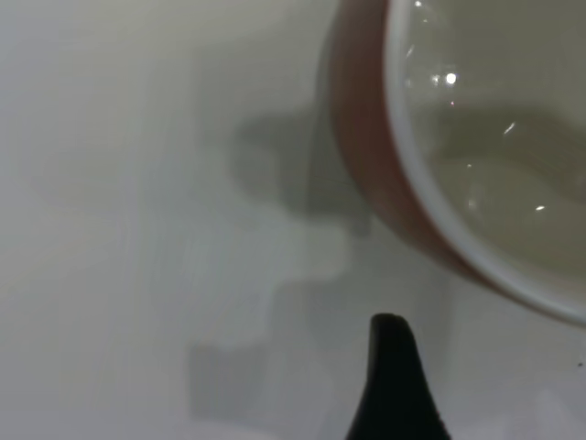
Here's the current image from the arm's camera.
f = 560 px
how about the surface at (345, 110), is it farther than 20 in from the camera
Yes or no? No.
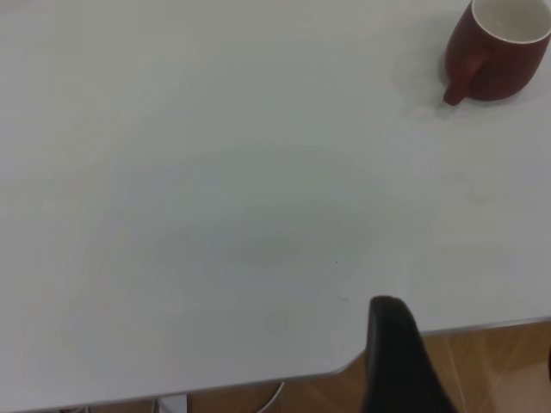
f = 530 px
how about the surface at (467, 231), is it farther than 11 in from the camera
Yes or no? Yes.
